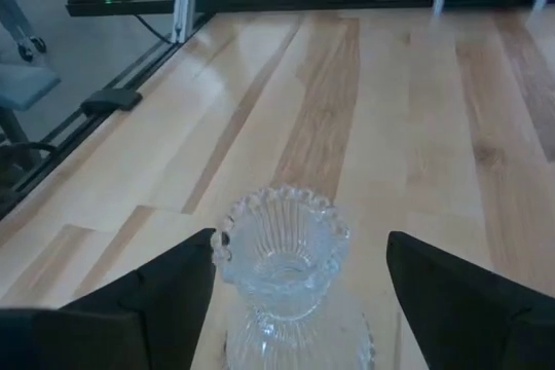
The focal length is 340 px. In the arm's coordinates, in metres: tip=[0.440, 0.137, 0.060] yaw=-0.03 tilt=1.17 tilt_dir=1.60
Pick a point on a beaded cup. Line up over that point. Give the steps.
Beaded cup: at (282, 242)
Going straight down, the gripper lands at: (304, 242)
Offset right in the picture ≈ -0.007 m
Offset up in the picture ≈ 0.002 m
Picture right, in the arm's axes = (cos(yaw), sin(yaw)) = (cos(-0.03), sin(-0.03)) = (1.000, -0.030)
Picture up, in the arm's axes = (-sin(yaw), cos(yaw)) = (0.030, 1.000)
Move = offset right × picture right + offset up × picture up = -0.007 × (1.000, -0.030) + 0.002 × (0.030, 1.000) = (-0.007, 0.002) m
Goal = tip + move = (0.440, 0.137) + (-0.007, 0.002) = (0.433, 0.139) m
Distance to move = √((-0.007)² + 0.002²) = 0.007 m
Lined up before moving (within 0.02 m)? 0.007 < 0.02, so yes
